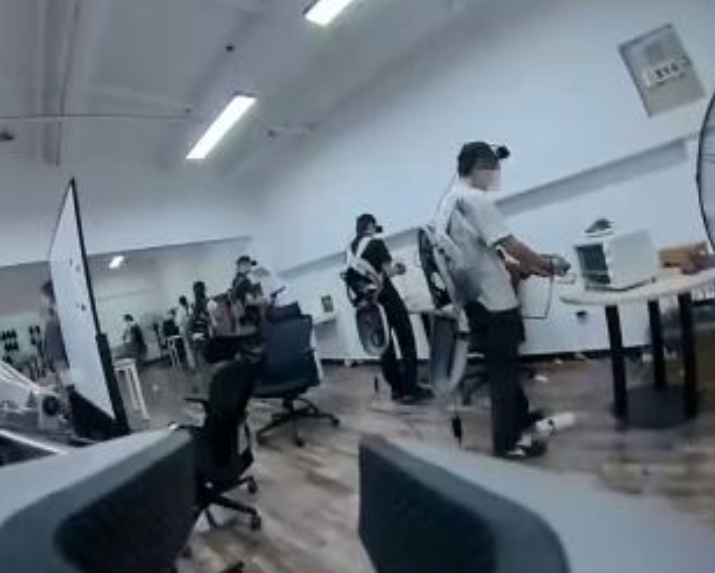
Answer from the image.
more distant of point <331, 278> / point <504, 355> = point <331, 278>
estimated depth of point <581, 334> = 2.96 metres
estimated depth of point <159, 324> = 4.45 metres
